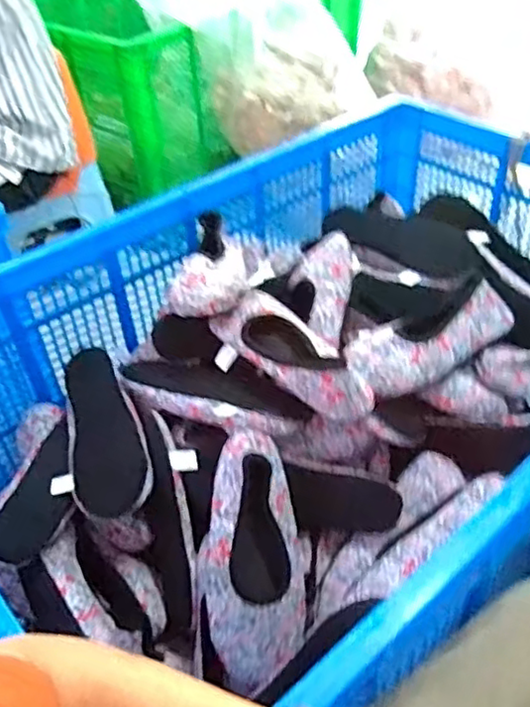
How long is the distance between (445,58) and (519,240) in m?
1.182

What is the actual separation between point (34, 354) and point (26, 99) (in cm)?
75.1

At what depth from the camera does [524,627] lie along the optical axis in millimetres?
526

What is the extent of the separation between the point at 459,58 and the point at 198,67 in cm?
87.4

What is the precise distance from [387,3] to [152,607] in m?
2.005

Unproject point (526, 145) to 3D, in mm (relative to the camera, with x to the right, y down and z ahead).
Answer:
(438, -347, 1099)

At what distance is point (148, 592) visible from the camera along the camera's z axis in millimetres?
812

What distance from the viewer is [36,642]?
375 millimetres

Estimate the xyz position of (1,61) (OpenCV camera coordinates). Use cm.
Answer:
(-52.9, -58.4, 137.7)

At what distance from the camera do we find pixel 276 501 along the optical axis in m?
0.723

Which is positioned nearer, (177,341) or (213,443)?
(213,443)

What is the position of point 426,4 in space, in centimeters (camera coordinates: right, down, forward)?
(49.3, -105.8, 203.6)

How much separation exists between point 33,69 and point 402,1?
3.990 ft

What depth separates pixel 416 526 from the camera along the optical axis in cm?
75.4

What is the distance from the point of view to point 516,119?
222.2 cm

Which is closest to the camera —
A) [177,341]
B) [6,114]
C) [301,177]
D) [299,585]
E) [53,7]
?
[299,585]

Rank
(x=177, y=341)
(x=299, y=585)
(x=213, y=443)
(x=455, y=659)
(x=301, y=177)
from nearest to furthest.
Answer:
(x=455, y=659) → (x=299, y=585) → (x=213, y=443) → (x=177, y=341) → (x=301, y=177)

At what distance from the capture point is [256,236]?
3.637ft

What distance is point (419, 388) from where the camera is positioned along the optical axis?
0.806 meters

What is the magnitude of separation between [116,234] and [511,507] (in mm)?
650

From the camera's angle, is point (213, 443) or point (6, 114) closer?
point (213, 443)

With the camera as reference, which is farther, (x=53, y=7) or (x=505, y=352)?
(x=53, y=7)

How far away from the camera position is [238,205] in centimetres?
105.8
